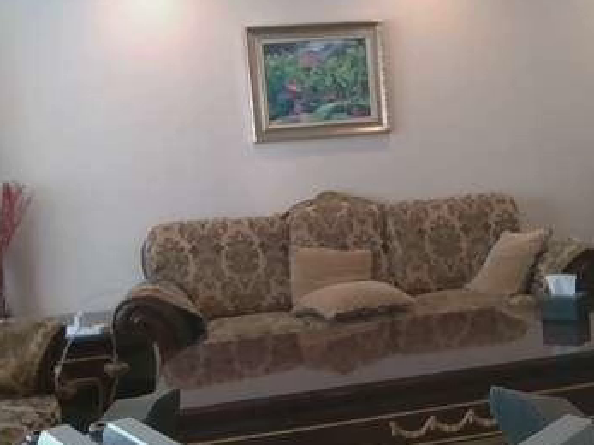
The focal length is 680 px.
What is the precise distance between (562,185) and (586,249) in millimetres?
1141

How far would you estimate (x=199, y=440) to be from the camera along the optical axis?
170.5 cm

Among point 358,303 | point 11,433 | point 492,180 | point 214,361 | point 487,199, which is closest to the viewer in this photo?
point 11,433

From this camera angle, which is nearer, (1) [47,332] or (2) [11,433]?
(2) [11,433]

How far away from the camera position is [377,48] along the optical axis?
395.7cm

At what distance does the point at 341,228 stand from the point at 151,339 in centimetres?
124.6

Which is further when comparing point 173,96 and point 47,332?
point 173,96

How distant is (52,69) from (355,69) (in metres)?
1.695

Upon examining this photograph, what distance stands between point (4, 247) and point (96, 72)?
1075 millimetres

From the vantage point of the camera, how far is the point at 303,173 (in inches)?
154.15

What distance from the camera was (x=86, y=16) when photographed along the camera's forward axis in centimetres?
374.9

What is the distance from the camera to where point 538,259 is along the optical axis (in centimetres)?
326.3

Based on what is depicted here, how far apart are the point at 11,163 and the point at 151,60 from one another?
0.954 metres

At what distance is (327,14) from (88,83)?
1412 mm

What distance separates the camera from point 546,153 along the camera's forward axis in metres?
4.113

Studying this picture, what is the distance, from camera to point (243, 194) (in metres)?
3.868

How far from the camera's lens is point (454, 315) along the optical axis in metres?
2.564

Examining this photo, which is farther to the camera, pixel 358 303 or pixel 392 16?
pixel 392 16

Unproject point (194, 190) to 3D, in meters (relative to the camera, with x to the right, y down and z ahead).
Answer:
(-0.578, -0.177, 3.827)

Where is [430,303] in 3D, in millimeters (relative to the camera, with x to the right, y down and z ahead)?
(663, 405, 3329)

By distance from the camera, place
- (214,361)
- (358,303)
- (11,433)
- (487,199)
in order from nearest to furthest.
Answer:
(11,433), (214,361), (358,303), (487,199)

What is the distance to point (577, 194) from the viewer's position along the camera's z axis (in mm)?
4136

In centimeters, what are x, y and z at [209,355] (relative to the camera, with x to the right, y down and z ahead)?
(-29.7, 45.5, 229.3)
